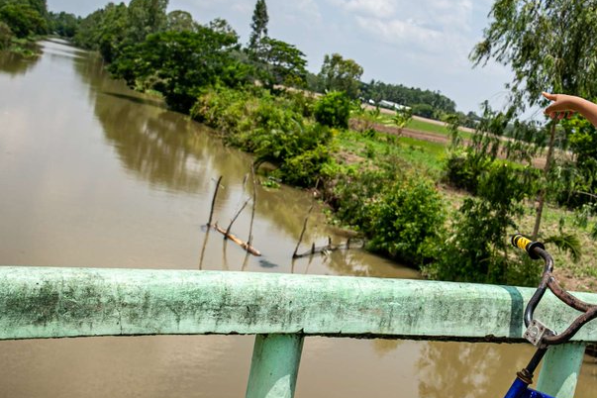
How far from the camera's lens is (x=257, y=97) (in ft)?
116

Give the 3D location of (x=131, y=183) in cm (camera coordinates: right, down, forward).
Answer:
(-420, -44, 1805)

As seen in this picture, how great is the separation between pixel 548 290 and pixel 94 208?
42.8ft

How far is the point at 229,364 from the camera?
26.0ft

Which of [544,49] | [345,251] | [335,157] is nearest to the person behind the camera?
[544,49]

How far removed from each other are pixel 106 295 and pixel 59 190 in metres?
14.5

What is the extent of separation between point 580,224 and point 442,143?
29.8 meters

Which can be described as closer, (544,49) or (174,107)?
(544,49)

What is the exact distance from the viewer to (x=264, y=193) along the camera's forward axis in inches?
784

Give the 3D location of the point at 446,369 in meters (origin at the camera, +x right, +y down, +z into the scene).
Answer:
(2.05, 2.35, 9.25)

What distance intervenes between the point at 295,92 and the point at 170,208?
69.9 feet

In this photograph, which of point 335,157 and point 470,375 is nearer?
point 470,375

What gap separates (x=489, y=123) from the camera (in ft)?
30.8

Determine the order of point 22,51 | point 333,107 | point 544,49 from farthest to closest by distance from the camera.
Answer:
point 22,51 > point 333,107 > point 544,49

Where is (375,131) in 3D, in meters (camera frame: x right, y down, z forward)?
(3.63, -3.18, 31.02)

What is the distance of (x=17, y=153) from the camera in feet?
62.9

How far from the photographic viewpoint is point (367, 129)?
101 ft

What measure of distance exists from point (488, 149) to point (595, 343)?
24.1 feet

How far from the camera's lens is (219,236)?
14.1 metres

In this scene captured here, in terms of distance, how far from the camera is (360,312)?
2172 mm

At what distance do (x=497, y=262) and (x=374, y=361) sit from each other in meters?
2.91

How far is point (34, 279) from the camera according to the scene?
1.84 m
